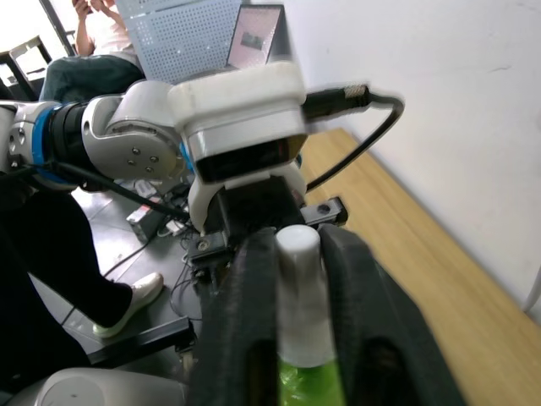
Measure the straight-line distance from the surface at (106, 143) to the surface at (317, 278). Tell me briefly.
Estimated: 7.1 in.

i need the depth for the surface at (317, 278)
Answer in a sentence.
Its depth is about 3.8 in.

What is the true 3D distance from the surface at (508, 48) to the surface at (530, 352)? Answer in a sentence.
It comes to 10.6 in.

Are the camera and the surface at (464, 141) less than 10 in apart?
no

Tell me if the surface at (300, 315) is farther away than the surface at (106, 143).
no

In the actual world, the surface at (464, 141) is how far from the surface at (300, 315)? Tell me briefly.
Roughly 14.2 in in a straight line.

